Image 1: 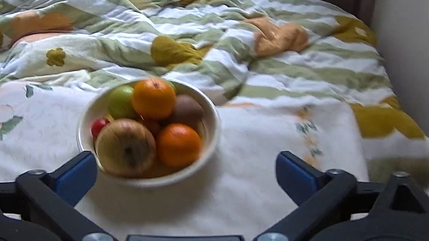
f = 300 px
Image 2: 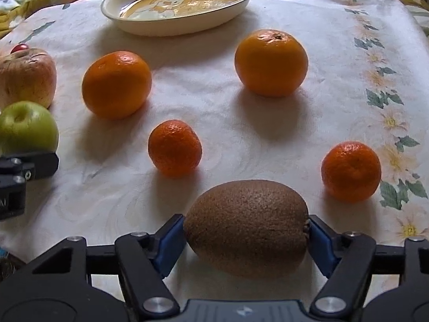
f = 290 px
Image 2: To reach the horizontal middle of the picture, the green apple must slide right.
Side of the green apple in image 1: left.
